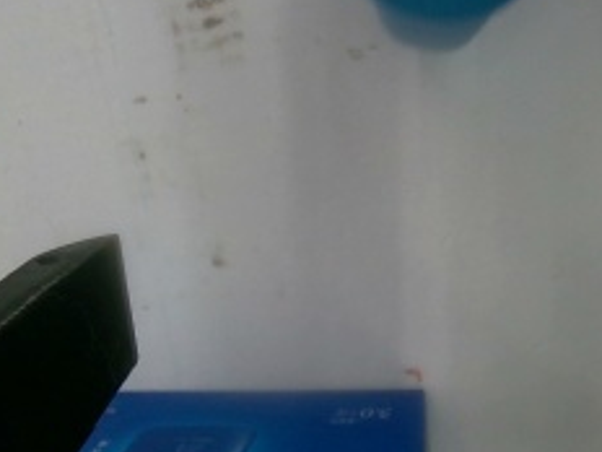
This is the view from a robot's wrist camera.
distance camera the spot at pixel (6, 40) 0.342 metres.
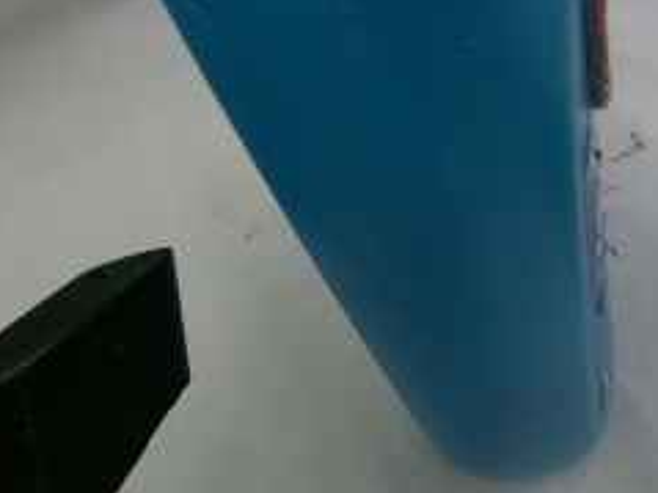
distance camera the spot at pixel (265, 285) 0.203 metres.
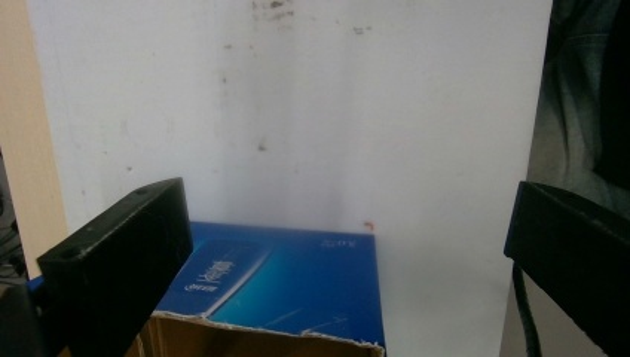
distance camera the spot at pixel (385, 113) 0.308 metres.
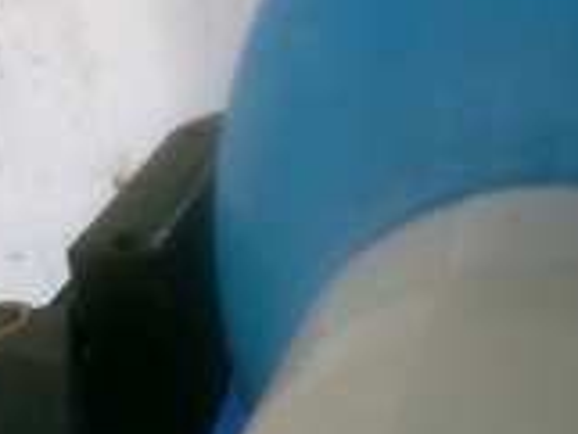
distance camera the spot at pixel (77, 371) 0.083 metres.
